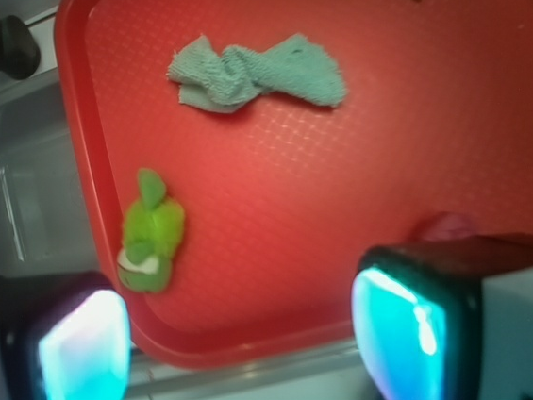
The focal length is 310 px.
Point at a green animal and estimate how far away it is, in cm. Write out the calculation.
Location: (151, 233)
Endpoints: (123, 224), (182, 242)
Size in pixels = sqrt((182 - 123)^2 + (242 - 224)^2) = 62 px
True size: about 3.6 cm
Distance = focal length * true size / size in pixels = 310 * 3.6 / 62 = 18.0 cm
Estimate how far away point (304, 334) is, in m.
0.181
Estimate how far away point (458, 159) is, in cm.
19.0
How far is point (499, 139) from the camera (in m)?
0.188
